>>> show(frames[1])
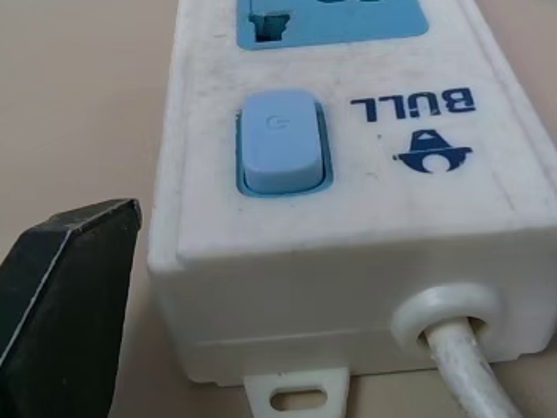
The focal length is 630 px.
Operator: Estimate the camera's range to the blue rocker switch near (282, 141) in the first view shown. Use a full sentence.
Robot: The depth of the blue rocker switch near (282, 141) in the first view shown is 83 mm.
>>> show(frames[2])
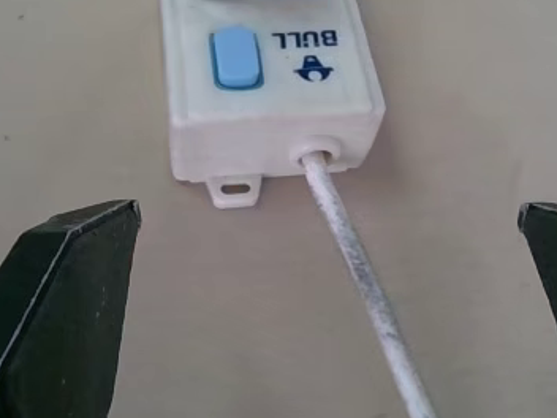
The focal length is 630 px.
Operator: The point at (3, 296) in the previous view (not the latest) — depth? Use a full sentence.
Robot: The distance from the camera to the point at (3, 296) in the previous view (not the latest) is 68 mm.
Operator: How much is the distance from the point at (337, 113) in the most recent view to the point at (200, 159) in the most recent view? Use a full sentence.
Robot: In the real scene, the point at (337, 113) in the most recent view and the point at (200, 159) in the most recent view are separated by 39 mm, point to point.
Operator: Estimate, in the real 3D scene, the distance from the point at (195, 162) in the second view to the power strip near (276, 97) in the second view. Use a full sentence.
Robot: The 3D distance between the point at (195, 162) in the second view and the power strip near (276, 97) in the second view comes to 29 mm.
